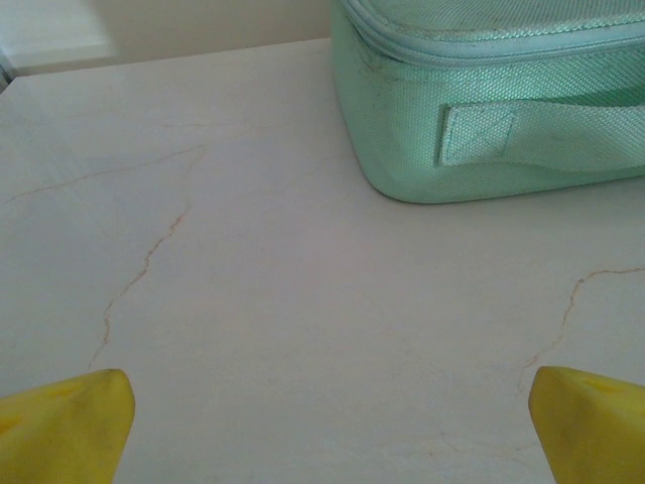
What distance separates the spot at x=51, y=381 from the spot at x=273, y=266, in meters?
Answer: 0.109 meters
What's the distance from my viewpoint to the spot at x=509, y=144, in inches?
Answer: 7.3 inches
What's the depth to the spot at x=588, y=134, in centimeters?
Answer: 17.7 centimeters
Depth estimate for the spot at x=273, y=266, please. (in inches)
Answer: 7.9 inches
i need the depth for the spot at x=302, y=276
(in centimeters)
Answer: 19.4 centimeters
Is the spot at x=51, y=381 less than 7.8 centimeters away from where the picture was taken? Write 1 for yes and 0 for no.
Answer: 0
